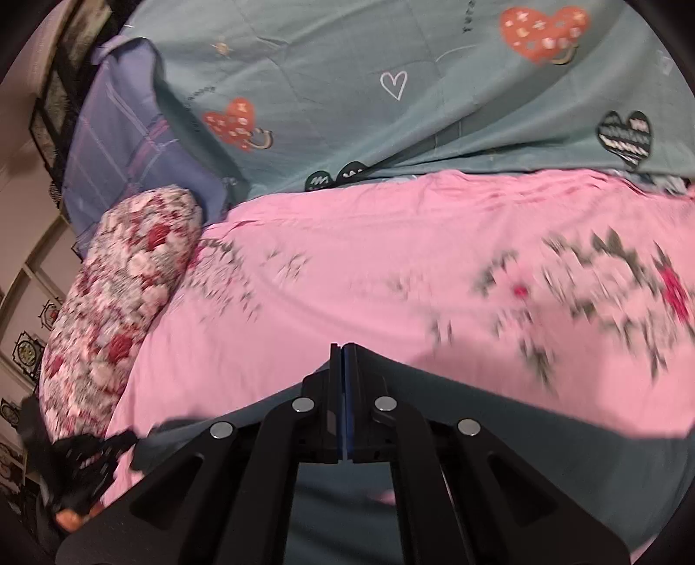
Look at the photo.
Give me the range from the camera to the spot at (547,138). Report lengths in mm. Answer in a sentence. Seen from the camera, the spot at (547,138) lies at a depth of 281 mm.
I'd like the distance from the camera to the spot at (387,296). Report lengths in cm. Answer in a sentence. Measured from the camera, the spot at (387,296) is 31 cm away.
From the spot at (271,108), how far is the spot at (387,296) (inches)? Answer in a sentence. In the real scene, the spot at (271,108) and the spot at (387,296) are separated by 16 in, point to point.
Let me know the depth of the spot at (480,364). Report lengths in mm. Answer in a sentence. The range from the camera to the spot at (480,364) is 216 mm.
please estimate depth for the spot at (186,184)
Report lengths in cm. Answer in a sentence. The z-distance from the camera to the spot at (186,184) is 57 cm.
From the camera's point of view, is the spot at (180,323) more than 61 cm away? No
